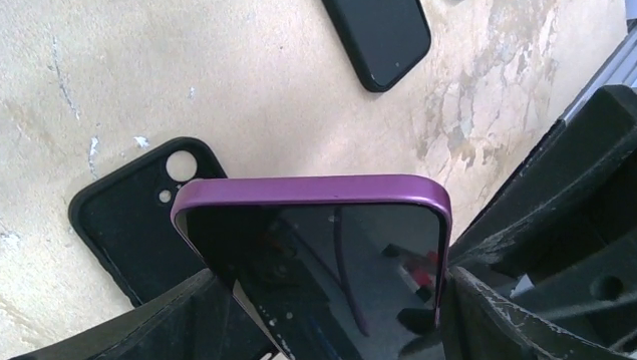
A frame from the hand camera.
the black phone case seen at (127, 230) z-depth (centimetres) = 22.5
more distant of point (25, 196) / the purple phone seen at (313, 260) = point (25, 196)
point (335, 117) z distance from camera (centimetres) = 29.9
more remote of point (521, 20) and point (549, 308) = point (521, 20)
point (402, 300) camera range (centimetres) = 13.2
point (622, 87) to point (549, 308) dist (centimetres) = 8.1
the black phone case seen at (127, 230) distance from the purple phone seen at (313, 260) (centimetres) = 14.2
